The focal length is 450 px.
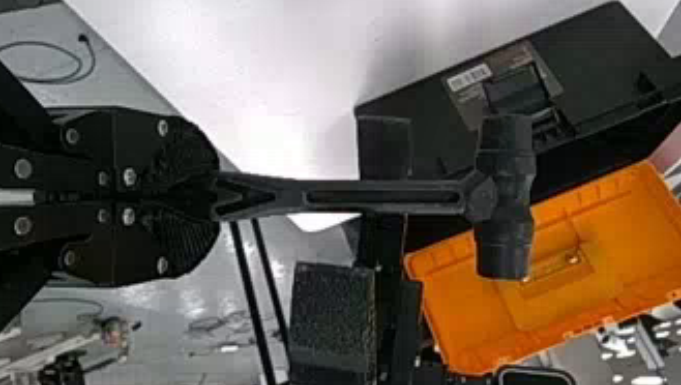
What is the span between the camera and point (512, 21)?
18.99 inches

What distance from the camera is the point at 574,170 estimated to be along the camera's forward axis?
0.589 meters

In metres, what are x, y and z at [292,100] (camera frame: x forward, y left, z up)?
(0.487, 0.051, 0.099)

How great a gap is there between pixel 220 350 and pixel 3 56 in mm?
4538

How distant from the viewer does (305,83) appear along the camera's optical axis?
47.1cm

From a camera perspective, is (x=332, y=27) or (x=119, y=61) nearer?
(x=332, y=27)

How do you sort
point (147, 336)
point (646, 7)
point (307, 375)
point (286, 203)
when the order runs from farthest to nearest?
point (147, 336)
point (646, 7)
point (286, 203)
point (307, 375)

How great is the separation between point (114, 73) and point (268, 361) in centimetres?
111.2

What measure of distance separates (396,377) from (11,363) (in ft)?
11.879

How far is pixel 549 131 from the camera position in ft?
1.481

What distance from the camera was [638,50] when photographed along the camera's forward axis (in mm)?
464

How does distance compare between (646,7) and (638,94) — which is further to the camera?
(646,7)

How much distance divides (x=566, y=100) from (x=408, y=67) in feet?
0.556

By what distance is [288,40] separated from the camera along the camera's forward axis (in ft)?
1.352

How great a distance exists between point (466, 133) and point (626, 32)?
0.211 metres

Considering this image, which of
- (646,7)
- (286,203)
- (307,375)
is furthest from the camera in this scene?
(646,7)

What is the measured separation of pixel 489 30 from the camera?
48.2cm

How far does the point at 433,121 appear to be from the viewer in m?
0.492

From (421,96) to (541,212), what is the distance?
0.851ft

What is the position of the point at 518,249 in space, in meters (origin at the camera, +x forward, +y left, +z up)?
(0.177, -0.072, -0.023)

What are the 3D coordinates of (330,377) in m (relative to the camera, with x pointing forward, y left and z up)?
(0.152, 0.003, -0.063)

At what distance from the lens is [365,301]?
0.150 meters
